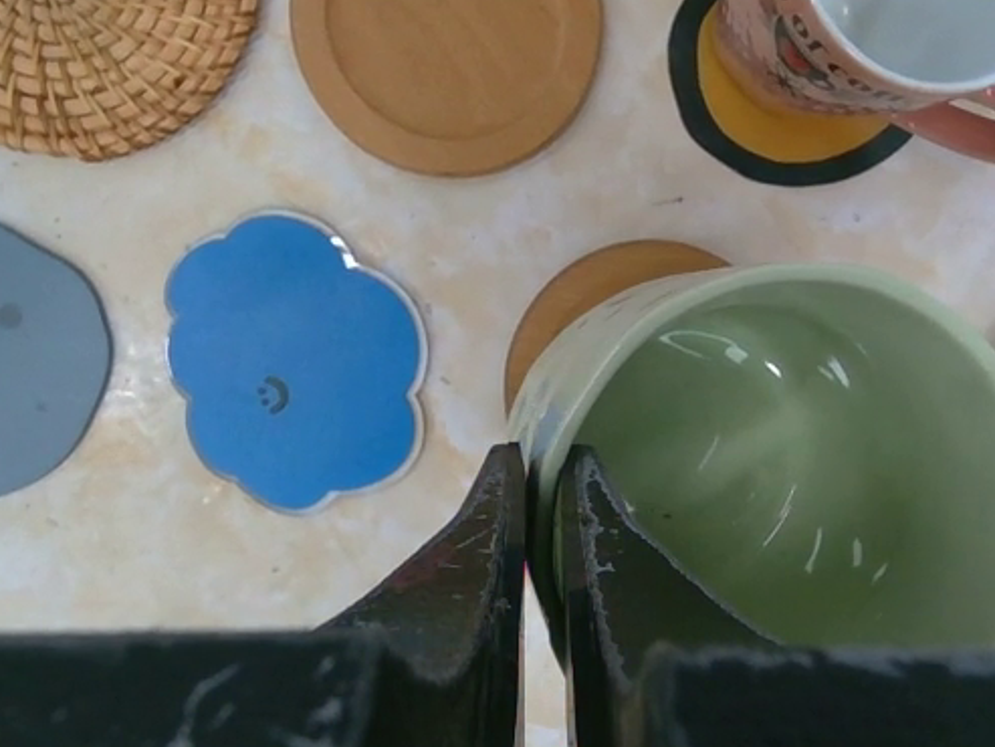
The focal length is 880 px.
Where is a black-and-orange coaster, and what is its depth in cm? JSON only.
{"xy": [786, 148], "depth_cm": 27.5}
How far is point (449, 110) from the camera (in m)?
0.255
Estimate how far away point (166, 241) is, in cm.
25.1
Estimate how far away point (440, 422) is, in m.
0.267
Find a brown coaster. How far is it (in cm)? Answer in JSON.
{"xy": [447, 23], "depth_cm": 25.3}
